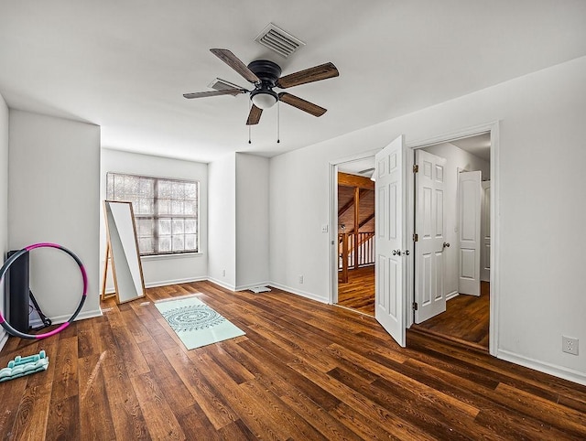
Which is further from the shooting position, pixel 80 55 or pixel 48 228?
pixel 48 228

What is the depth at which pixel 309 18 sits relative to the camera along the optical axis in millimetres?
1773

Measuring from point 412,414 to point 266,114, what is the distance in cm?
312

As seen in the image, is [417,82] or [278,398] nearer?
[278,398]

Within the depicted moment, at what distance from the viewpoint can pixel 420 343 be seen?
9.62 ft

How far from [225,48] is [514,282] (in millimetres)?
3082

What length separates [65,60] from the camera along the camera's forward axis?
2.26 metres

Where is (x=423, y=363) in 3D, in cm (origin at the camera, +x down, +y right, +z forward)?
(126, 115, 252)

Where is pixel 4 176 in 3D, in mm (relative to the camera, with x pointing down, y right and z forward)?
(-482, -3135, 3094)

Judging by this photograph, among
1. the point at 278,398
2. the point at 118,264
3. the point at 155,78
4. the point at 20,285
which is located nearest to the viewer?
the point at 278,398

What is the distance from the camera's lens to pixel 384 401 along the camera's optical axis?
6.51ft

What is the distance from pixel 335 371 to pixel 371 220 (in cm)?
588

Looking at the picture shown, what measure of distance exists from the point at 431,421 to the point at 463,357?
110cm

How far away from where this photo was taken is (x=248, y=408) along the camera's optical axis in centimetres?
192

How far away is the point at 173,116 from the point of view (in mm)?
3428

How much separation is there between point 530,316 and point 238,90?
3.09 m

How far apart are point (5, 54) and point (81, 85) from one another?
0.53m

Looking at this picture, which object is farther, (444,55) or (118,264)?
(118,264)

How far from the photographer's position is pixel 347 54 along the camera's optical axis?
2.17m

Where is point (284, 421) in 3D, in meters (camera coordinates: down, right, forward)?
(1.26, -0.05, 1.79)

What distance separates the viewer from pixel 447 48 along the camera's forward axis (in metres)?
2.08

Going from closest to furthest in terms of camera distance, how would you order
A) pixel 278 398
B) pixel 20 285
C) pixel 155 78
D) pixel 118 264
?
pixel 278 398
pixel 155 78
pixel 20 285
pixel 118 264

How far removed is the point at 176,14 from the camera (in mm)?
1739
